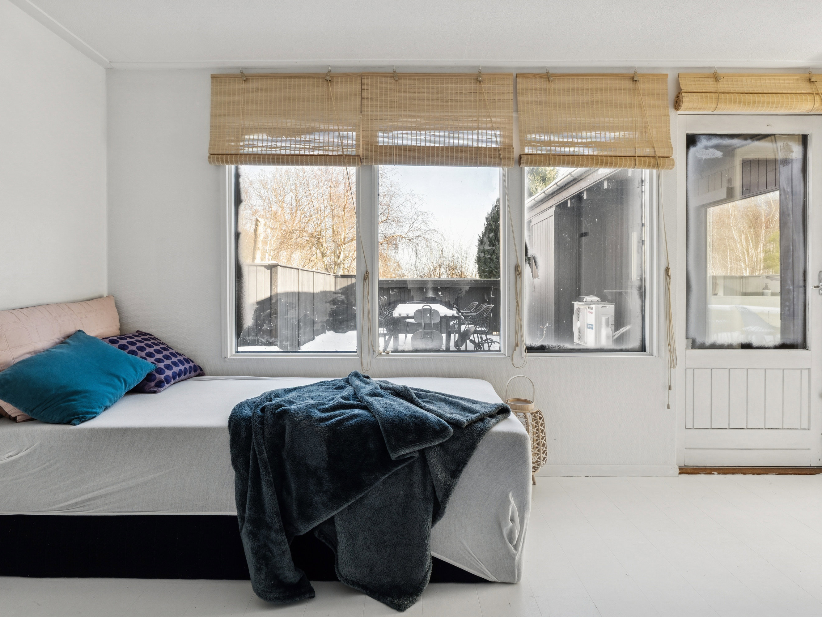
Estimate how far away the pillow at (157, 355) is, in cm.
242.0
